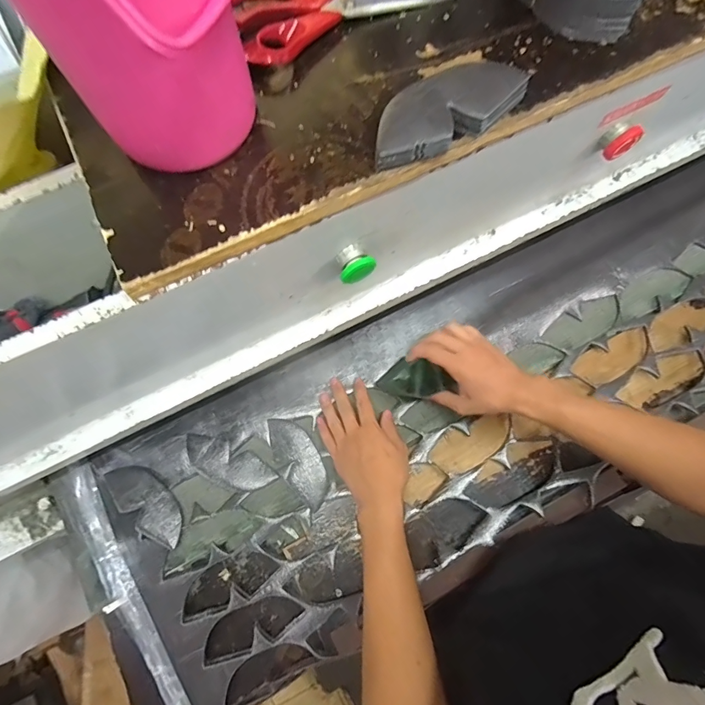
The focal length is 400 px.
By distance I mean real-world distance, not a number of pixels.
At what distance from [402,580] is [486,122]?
0.435m

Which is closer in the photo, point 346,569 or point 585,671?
point 585,671

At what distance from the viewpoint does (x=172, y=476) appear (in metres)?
0.544

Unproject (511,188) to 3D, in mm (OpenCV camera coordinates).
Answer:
(206, -213, 519)

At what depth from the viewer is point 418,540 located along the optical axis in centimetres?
52.8

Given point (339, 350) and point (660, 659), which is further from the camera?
point (339, 350)

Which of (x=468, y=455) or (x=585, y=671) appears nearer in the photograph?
(x=585, y=671)

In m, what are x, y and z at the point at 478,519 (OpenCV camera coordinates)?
(0.168, 0.223, 0.534)

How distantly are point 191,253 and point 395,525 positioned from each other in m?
0.354

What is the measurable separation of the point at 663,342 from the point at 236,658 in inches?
28.81

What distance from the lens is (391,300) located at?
1.695 ft

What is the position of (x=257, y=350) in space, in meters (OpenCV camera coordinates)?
(-0.118, -0.002, 0.497)

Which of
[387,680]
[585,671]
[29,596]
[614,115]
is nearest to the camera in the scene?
[585,671]

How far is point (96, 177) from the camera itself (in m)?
0.316

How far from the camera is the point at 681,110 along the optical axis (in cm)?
62.9

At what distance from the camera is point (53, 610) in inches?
37.46

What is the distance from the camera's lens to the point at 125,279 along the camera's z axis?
28.8 centimetres

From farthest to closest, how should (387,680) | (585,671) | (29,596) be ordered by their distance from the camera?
(29,596) → (387,680) → (585,671)

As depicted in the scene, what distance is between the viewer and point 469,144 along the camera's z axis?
1.055 ft

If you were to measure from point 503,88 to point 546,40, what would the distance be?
9.4 cm

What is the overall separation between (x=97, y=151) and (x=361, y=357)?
0.381 meters

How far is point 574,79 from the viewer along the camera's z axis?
34.0 centimetres

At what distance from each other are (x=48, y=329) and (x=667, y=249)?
2.657 feet
